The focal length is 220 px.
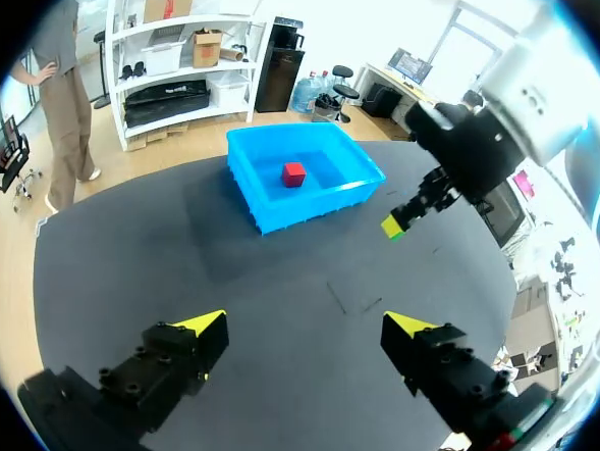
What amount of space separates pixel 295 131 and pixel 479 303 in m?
0.550

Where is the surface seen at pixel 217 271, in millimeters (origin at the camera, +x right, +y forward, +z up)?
(-105, 255, -58)

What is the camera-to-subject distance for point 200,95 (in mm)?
1300

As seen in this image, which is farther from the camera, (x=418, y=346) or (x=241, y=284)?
(x=241, y=284)

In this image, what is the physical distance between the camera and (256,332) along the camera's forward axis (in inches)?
8.91

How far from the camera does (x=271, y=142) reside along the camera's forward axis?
361 mm

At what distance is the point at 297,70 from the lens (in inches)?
61.75

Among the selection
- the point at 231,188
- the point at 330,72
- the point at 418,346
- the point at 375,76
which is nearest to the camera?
the point at 418,346

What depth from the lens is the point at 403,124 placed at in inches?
96.94

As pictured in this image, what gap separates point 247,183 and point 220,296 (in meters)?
0.153

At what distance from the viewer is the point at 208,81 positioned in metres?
1.340

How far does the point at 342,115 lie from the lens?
2.151 m

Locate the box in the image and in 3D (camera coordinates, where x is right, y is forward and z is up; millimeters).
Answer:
(274, 207), at (-29, 246, 21)

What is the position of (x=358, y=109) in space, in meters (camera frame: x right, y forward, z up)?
(0.757, 2.478, 1.543)

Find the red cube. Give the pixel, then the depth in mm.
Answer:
[294, 174], 339 mm

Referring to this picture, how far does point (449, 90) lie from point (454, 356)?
9.077 ft

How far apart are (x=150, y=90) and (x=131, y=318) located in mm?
1799

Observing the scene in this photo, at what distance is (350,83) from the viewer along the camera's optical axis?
213.3cm

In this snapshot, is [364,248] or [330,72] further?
[330,72]
